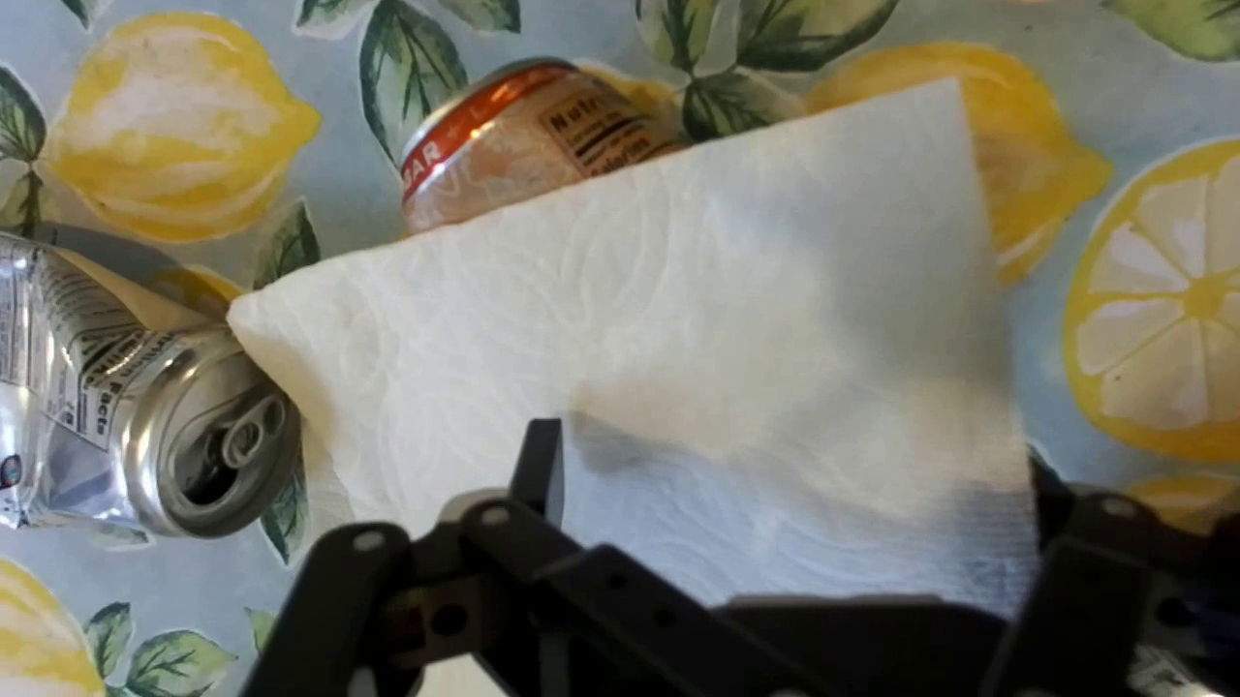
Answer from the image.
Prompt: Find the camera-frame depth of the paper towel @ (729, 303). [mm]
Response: That's 138 mm.

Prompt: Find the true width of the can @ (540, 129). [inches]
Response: Something like 1.1 in.

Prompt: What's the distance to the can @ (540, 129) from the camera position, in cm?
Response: It's 15.0 cm away.

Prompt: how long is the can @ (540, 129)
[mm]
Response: Maybe 53 mm.

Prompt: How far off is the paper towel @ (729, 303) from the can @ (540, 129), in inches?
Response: Straight line: 2.2 in.

